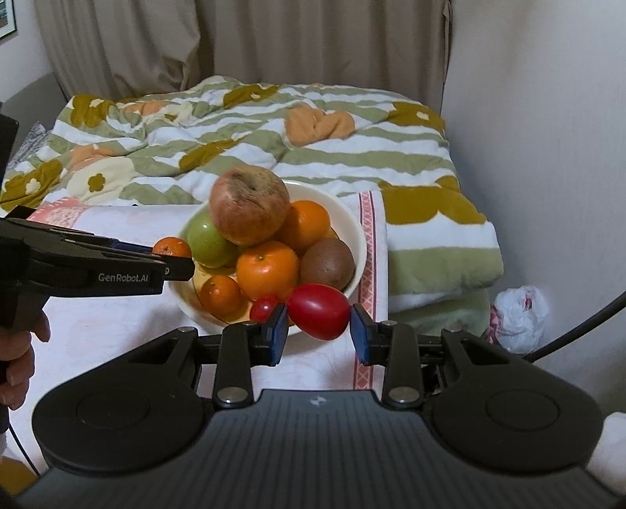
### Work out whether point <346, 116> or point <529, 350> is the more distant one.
Point <346, 116>.

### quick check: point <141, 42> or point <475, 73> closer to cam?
Point <475, 73>.

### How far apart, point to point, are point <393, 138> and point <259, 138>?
39 centimeters.

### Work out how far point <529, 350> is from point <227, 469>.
70 centimeters.

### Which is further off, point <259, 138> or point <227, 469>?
Point <259, 138>.

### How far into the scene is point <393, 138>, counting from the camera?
81 centimeters.

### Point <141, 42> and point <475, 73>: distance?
145 centimeters.

